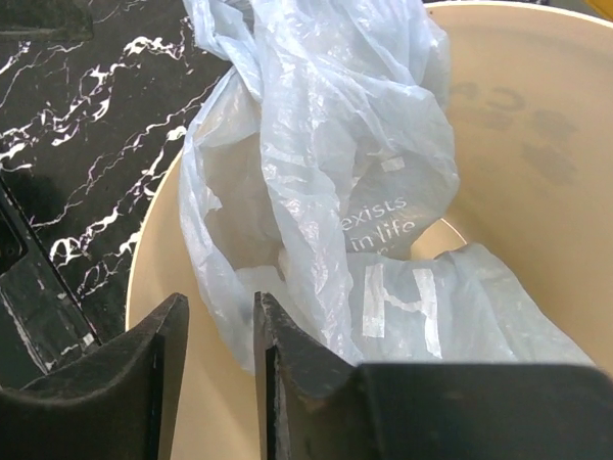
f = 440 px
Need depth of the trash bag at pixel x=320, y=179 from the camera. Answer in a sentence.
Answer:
The camera is 0.158 m from the trash bag at pixel x=320, y=179.
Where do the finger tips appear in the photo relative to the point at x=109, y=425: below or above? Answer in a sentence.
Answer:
In the photo, the finger tips are above the point at x=109, y=425.
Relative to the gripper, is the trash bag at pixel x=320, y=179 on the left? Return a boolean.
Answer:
false
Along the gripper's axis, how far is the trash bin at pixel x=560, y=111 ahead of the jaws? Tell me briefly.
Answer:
Looks like 0.087 m.
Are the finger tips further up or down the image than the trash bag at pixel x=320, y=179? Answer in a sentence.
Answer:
In the image, the finger tips appear further down.
